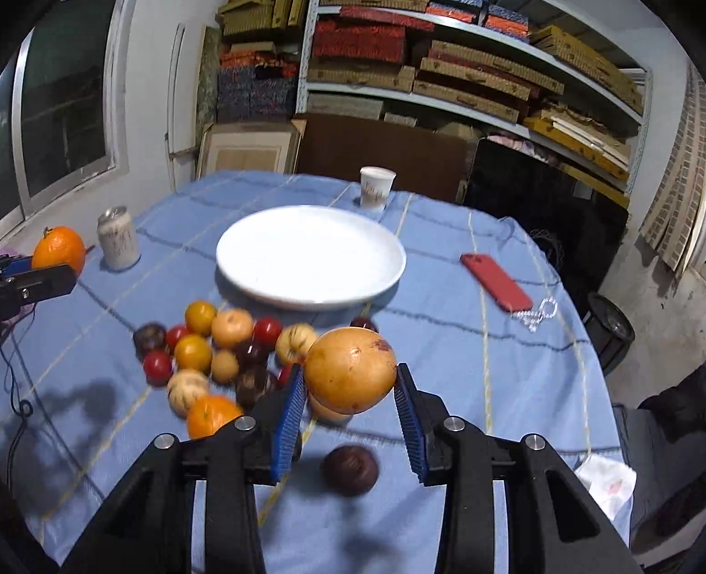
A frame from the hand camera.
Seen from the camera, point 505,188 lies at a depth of 110.9cm.
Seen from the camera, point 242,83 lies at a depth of 123.1cm.
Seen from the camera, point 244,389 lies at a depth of 20.6cm.
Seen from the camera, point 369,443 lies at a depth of 20.2cm.
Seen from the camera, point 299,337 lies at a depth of 23.9cm.
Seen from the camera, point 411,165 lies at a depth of 124.8cm.
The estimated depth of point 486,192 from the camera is 115.3cm.
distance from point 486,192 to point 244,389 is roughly 130.0cm
